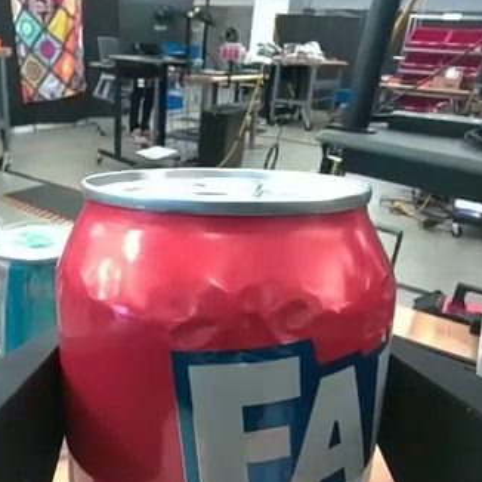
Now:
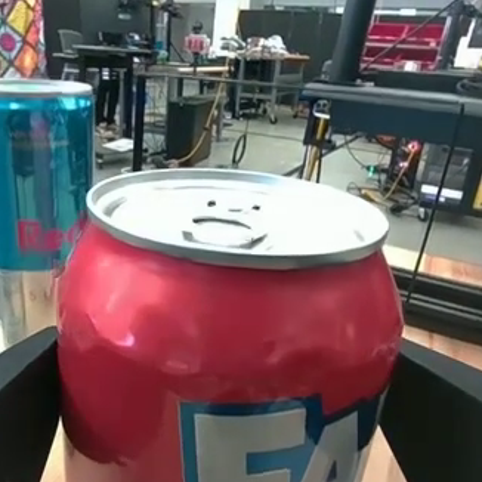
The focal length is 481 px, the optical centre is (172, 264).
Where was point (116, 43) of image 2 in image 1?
[151, 53]
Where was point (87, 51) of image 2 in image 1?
[124, 61]
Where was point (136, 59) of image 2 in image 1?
[171, 68]
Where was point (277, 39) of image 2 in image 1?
[314, 45]
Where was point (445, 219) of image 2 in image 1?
[480, 236]
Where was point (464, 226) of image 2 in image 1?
out of view
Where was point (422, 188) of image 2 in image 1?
[456, 202]
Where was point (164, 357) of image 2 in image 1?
moved
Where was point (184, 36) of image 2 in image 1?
[219, 44]
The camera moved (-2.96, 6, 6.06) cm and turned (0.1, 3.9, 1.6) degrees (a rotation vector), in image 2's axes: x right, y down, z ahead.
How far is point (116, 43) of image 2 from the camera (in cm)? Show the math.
Same point in image 1: (151, 53)
Lens distortion: small
Without the rotation = (151, 53) rotated by (-0.1, -3.9, -1.6) degrees = (112, 54)
Shift in y = 54 - 43 = 11 px
Pixels from centre = 54 - 264 = -210 px
Depth = (focal length · move down - pixels from centre · move ahead) / shift = (481 · 6 - (-210) · 6.06) / 11 = (2886 - (-1272.6)) / 11 = 4158.6 / 11 = 378.1 cm
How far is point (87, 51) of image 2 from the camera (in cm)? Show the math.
Same point in image 1: (124, 61)
Lens distortion: small
Without the rotation = (124, 61) rotated by (-0.1, -3.9, -1.6) degrees = (85, 62)
Shift in y = 62 - 51 = 11 px
Pixels from centre = 62 - 264 = -202 px
Depth = (focal length · move down - pixels from centre · move ahead) / shift = (481 · 6 - (-202) · 6.06) / 11 = (2886 - (-1224.12)) / 11 = 4110.12 / 11 = 373.6 cm
